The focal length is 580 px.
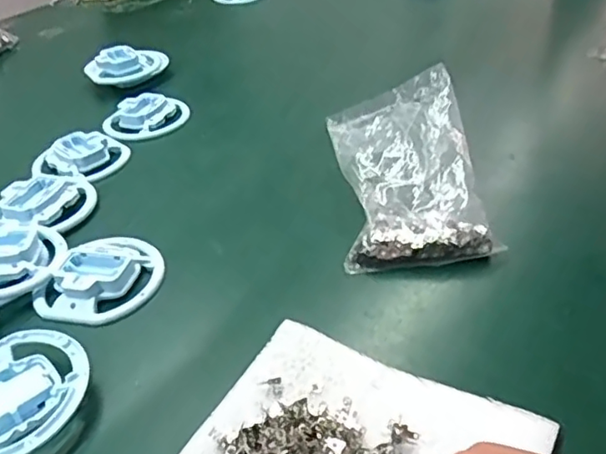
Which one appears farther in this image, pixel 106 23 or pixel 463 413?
pixel 106 23

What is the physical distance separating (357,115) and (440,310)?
249mm

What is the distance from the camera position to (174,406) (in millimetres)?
389

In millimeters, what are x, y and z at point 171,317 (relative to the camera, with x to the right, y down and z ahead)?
(-103, 71, 450)

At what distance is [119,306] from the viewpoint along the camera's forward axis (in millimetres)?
459

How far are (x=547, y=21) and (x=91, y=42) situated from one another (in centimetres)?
102.8

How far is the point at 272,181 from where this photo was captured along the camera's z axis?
603 millimetres

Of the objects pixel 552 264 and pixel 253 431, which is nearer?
pixel 253 431

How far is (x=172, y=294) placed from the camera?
470mm

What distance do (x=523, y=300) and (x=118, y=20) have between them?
3.153ft

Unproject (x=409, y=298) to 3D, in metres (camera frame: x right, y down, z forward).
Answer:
(0.083, 0.055, 0.447)

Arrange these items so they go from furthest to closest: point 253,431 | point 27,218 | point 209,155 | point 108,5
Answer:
point 108,5, point 209,155, point 27,218, point 253,431

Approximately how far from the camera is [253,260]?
1.644 feet

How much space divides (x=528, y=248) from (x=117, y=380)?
34.3 centimetres

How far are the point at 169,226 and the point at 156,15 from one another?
723mm

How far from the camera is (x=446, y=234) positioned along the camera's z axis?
48.0 centimetres

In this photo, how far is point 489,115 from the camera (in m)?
1.722

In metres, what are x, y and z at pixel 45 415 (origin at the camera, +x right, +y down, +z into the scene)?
(-0.163, 0.119, 0.365)

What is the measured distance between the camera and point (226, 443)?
0.341 metres

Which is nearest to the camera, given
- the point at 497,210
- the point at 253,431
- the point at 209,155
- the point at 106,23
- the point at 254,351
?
the point at 253,431

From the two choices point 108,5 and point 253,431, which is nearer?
point 253,431

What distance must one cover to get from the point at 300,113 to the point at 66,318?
39.9cm

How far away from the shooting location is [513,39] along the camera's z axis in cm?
145.8
